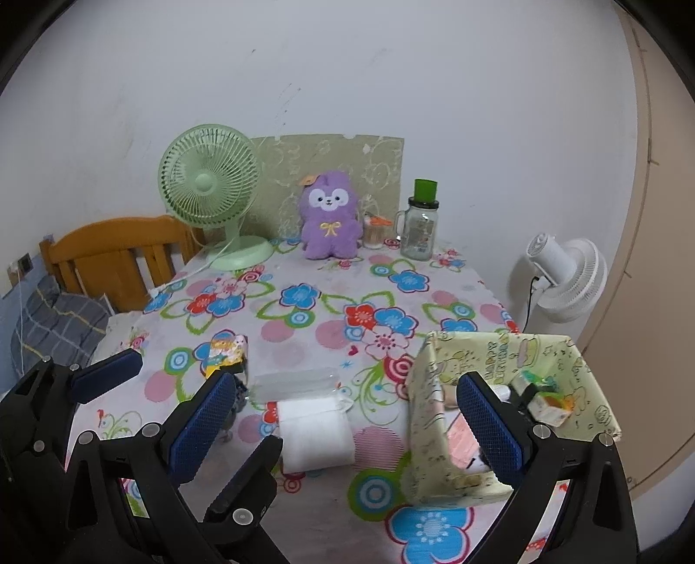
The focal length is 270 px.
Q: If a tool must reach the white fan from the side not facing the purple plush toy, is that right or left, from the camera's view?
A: Right.
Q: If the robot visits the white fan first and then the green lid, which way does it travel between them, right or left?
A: Left.
